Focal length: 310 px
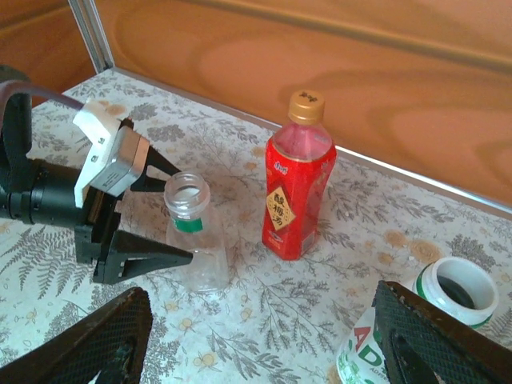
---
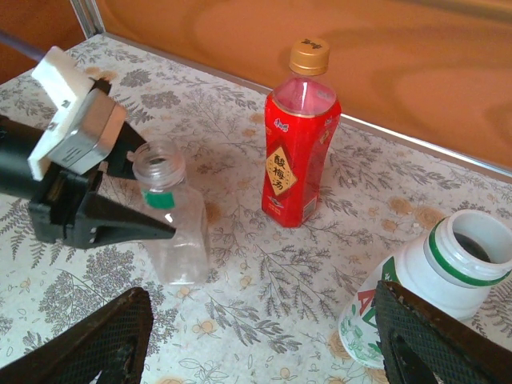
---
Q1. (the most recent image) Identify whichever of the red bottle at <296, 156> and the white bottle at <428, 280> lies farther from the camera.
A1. The red bottle lies farther out.

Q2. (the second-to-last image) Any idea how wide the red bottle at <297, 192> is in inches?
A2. Approximately 2.5 in.

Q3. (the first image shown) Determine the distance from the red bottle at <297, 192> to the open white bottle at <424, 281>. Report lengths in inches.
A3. About 5.7 in, straight-line.

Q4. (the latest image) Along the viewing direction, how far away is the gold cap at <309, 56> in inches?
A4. It's 9.2 in away.

